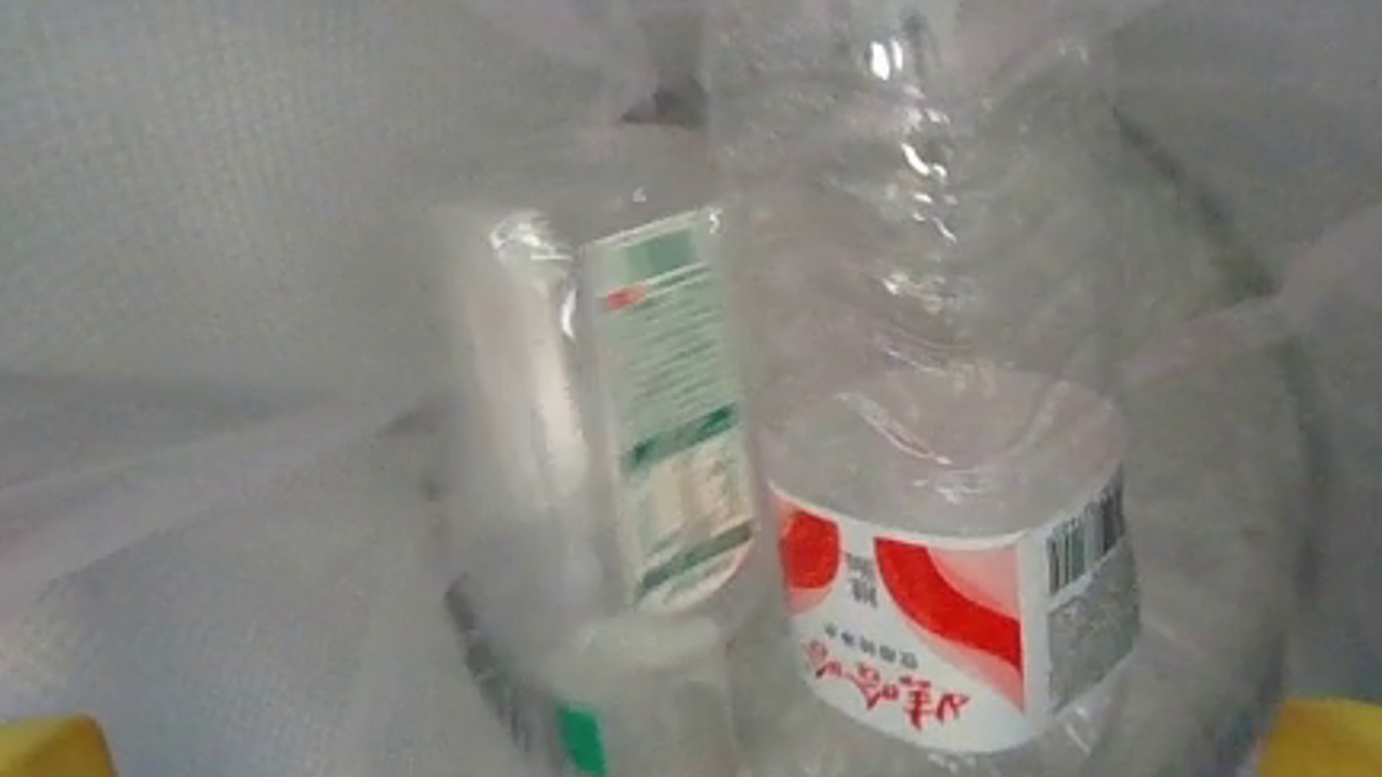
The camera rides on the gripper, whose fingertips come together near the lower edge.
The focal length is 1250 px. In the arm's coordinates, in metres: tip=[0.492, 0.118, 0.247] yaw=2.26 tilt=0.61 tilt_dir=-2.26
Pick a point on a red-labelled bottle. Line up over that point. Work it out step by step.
Red-labelled bottle: pixel (945, 618)
Going straight down, the gripper lands at: (792, 601)
Offset right in the image ~ 0.028 m
Offset up in the image ~ -0.002 m
Image right, in the arm's axes = (cos(yaw), sin(yaw)) = (cos(2.26), sin(2.26)) = (-0.636, 0.772)
Image up, in the arm's axes = (-sin(yaw), cos(yaw)) = (-0.772, -0.636)
Move = offset right * image right + offset up * image up = 0.028 * (-0.636, 0.772) + (-0.002) * (-0.772, -0.636) = (-0.016, 0.023) m
Target = tip + move = (0.492, 0.118) + (-0.016, 0.023) = (0.476, 0.141) m
Distance to move = sqrt((-0.016)**2 + 0.023**2) = 0.028 m
Lined up before the move (within 0.02 m)? 0.028 >= 0.02, so no
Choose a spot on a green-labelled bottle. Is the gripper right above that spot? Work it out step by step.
Green-labelled bottle: pixel (657, 394)
Going straight down, the gripper lands at: (792, 601)
Offset right in the image ~ -0.028 m
Offset up in the image ~ 0.041 m
Image right, in the arm's axes = (cos(yaw), sin(yaw)) = (cos(2.26), sin(2.26)) = (-0.636, 0.772)
Image up, in the arm's axes = (-sin(yaw), cos(yaw)) = (-0.772, -0.636)
Move = offset right * image right + offset up * image up = -0.028 * (-0.636, 0.772) + 0.041 * (-0.772, -0.636) = (-0.014, -0.048) m
Target = tip + move = (0.492, 0.118) + (-0.014, -0.048) = (0.478, 0.070) m
Distance to move = sqrt((-0.014)**2 + (-0.048)**2) = 0.050 m
Lined up (within 0.02 m)? 0.050 >= 0.02, so no
